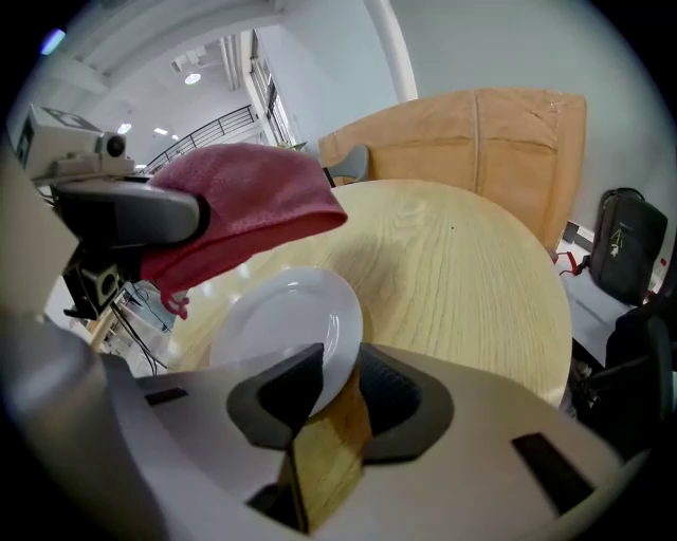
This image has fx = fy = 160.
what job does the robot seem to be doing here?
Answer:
it looks like it's wiping a plate with a cloth.
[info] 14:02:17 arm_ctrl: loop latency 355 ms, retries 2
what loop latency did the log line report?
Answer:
the loop latency was 355 ms.
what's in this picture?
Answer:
a robot's-eye view of a round wooden table with a white plate on it, a red cloth held by another gripper, and a brown padded seat back behind.
Measure how far the white plate located at column 277, row 318 and pixel column 444, row 197 are from each other. [centimetres] Roughly is fine.
Answer:
34
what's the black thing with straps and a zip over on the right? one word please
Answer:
backpack
